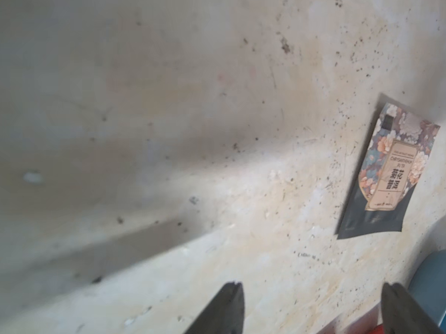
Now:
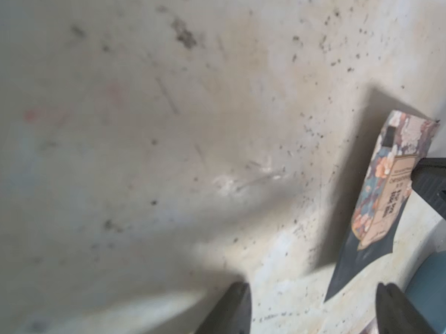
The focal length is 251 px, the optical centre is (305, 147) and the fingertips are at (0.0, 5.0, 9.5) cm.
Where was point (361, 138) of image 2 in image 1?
[372, 123]
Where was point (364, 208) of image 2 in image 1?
[368, 172]
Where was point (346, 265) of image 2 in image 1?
[354, 217]
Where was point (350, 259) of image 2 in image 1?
[358, 214]
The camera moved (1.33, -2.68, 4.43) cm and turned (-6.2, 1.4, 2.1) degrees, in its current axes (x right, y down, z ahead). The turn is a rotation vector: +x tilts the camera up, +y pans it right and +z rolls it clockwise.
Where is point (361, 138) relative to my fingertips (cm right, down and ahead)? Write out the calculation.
Match in image 1: (372, 123)
Lens distortion: small
Corrected for the turn = (372, 123) rotated by (6.2, -1.4, -2.1) degrees = (365, 93)
Disparity in y = 93 - 138 = -45 px
Pixels from centre = 93 - 147 = -54 px
Depth = (focal length · move down - pixels from centre · move ahead) / disparity = (251 · (-2.68) - (-54) · 4.43) / (-45) = (-672.68 - (-239.22)) / (-45) = -433.46 / (-45) = 9.6 cm
Right of the camera = (x - centre x) · depth / focal length = (361 - 305) · 9.6 / 251 = 2.1 cm
Down from the camera = (y - centre y) · depth / focal length = (138 - 147) · 9.6 / 251 = -0.3 cm
From the fingertips = (right, down, depth) - fingertips = (2.1, -0.3, 9.6) - (0.0, 5.0, 9.5) = (2.1, -5.3, 0.1) cm
Between the fingers? no
